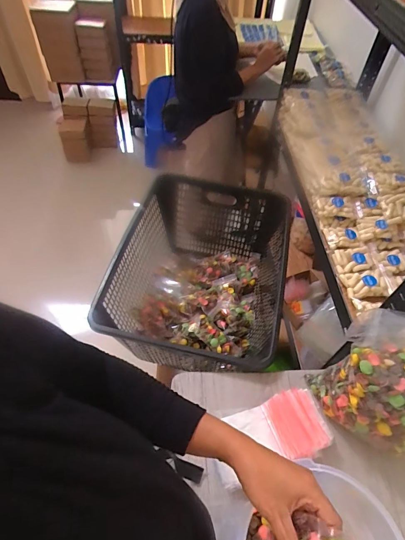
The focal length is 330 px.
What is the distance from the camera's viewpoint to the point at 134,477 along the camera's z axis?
0.24 meters

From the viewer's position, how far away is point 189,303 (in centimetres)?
94.2

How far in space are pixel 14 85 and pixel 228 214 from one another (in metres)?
1.68

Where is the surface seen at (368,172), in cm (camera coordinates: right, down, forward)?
(43.9, -25.7, 87.2)

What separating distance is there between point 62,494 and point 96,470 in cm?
2.4

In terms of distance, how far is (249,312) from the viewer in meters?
0.98

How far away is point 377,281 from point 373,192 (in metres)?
0.26

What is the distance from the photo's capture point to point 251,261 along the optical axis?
3.839 feet

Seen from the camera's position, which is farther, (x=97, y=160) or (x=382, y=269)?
(x=97, y=160)

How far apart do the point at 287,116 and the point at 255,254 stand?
485 mm

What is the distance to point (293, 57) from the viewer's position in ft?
3.50

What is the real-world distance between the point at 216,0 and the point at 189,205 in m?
0.70

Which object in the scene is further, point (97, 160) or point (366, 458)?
point (97, 160)

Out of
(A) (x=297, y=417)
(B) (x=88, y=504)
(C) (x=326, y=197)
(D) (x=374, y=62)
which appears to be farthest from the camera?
(D) (x=374, y=62)

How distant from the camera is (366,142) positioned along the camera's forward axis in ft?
3.06

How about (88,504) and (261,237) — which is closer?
(88,504)

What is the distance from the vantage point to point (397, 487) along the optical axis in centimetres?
60.4

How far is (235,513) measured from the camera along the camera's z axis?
22.18 inches

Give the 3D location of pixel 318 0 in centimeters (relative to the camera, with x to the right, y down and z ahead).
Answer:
(49.8, -116.0, 141.6)

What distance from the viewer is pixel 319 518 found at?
0.34 m

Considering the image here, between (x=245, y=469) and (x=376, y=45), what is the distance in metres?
1.24

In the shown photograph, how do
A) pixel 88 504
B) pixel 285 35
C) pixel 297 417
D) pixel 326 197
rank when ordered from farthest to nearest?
pixel 285 35, pixel 326 197, pixel 297 417, pixel 88 504

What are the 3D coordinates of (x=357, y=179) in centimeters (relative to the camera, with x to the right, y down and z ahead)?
(39.1, -22.8, 82.8)
